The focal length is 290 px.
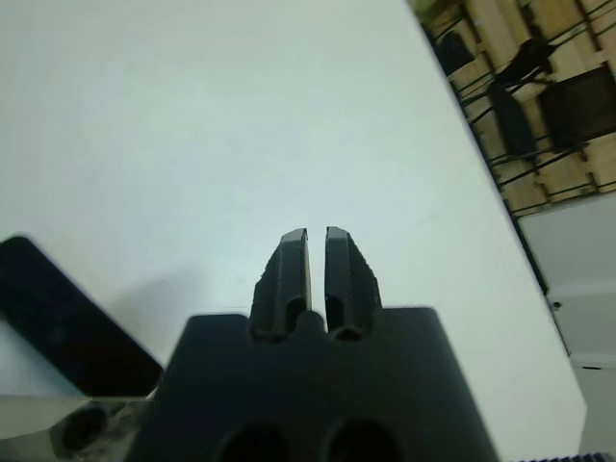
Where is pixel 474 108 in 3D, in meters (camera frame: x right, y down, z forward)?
(1.106, -0.983, 2.016)

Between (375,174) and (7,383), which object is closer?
(7,383)

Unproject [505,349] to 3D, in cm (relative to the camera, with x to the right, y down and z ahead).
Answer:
(24.9, 13.7, 37.8)

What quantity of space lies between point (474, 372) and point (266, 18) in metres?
0.42

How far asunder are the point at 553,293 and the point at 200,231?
272.4 cm

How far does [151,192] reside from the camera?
6.70 inches

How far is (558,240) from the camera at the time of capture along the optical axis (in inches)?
81.62

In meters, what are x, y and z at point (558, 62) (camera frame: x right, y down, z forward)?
(1.598, -1.228, 1.837)

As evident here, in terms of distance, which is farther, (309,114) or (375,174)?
(375,174)

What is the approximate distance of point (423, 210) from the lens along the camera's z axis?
33.9 cm

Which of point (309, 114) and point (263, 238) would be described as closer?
point (263, 238)

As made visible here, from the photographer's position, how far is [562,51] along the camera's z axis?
1802 millimetres

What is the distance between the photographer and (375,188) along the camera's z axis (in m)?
0.30

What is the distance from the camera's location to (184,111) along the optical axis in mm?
194

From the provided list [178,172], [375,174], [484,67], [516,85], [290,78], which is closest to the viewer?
[178,172]

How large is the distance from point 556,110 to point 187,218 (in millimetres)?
2358

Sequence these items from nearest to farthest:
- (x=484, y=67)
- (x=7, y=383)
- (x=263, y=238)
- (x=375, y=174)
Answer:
(x=7, y=383) < (x=263, y=238) < (x=375, y=174) < (x=484, y=67)

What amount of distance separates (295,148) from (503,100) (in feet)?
6.63

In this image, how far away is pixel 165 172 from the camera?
178 millimetres

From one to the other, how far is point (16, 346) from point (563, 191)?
2775 millimetres

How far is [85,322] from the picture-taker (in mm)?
132

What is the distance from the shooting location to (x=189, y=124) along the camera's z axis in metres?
0.19

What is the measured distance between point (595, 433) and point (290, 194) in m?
2.67
